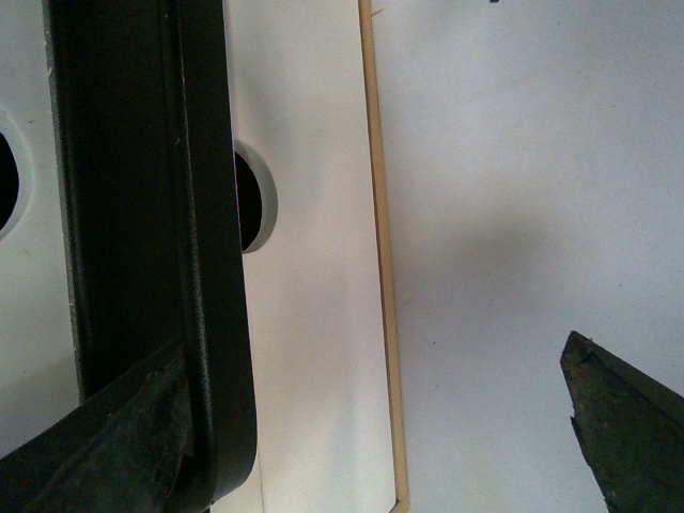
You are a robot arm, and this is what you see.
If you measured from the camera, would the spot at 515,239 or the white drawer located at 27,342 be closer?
white drawer located at 27,342
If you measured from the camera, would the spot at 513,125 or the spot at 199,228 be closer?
spot at 199,228
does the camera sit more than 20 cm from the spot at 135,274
nope
